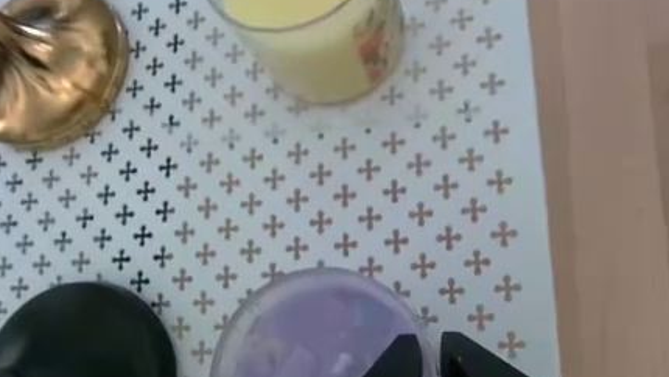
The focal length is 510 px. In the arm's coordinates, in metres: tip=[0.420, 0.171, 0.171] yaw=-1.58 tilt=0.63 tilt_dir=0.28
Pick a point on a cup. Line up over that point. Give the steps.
Cup: at (319, 24)
Where the gripper would land: (437, 359)
Gap right in the picture ≈ -0.023 m
Gap up in the picture ≈ 0.078 m
Picture right, in the arm's axes = (cos(yaw), sin(yaw)) = (cos(-1.58), sin(-1.58)) = (-0.009, -1.000)
Picture up, in the arm's axes = (-sin(yaw), cos(yaw)) = (1.000, -0.009)
Move = gap right · picture right + gap up · picture up = -0.023 · (-0.009, -1.000) + 0.078 · (1.000, -0.009) = (0.078, 0.022) m
Target = tip + move = (0.420, 0.171) + (0.078, 0.022) = (0.498, 0.193) m
Distance to move = √(0.078² + 0.022²) = 0.081 m
Lined up already (within 0.02 m)? 0.081 ≥ 0.02, so no
